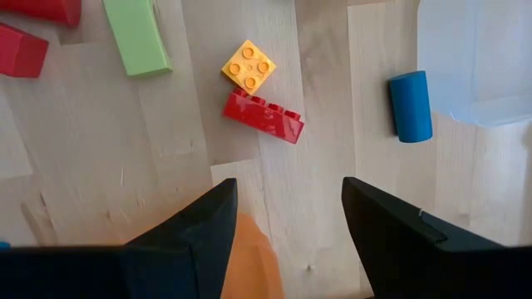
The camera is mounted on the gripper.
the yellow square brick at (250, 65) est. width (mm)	32
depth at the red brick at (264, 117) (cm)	21.5
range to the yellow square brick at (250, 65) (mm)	214
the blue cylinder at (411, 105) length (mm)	64
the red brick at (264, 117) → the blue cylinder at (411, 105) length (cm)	13.5
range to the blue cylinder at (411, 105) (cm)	24.1
